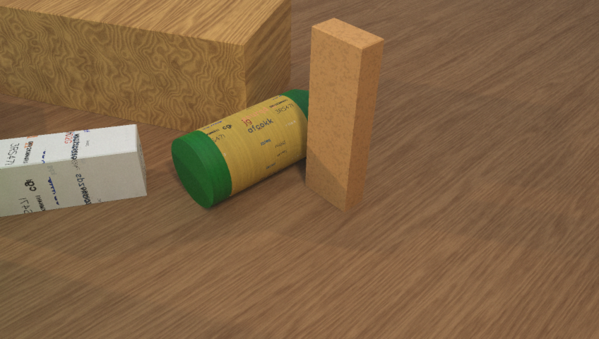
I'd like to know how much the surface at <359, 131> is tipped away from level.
90 degrees.
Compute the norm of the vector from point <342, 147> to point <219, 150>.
81 millimeters.
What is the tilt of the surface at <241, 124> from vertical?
80 degrees.
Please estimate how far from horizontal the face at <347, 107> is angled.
90 degrees.
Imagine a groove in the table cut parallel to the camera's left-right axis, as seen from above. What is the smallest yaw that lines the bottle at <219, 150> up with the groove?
41 degrees.
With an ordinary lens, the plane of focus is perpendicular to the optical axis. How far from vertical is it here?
39 degrees.
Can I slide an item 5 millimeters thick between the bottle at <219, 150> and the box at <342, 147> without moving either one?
Yes.
